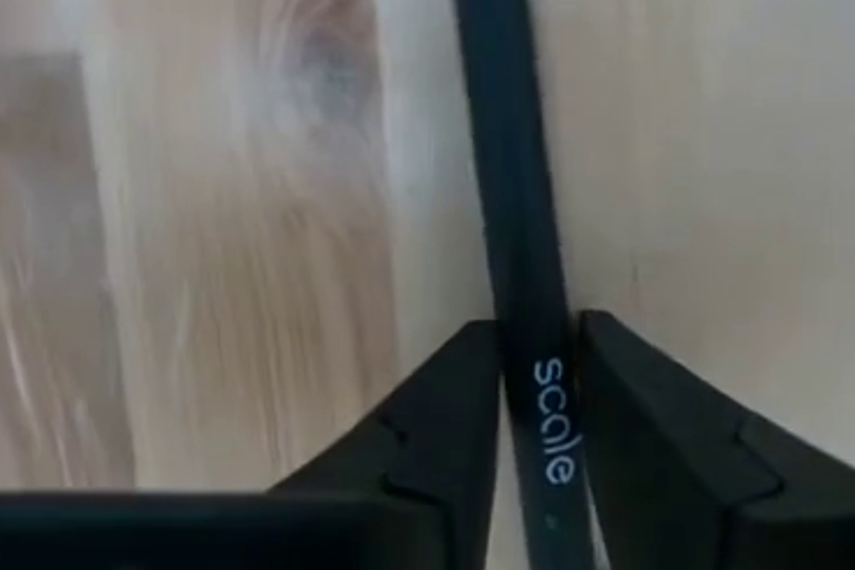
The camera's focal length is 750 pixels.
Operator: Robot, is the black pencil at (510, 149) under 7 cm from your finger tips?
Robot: Yes
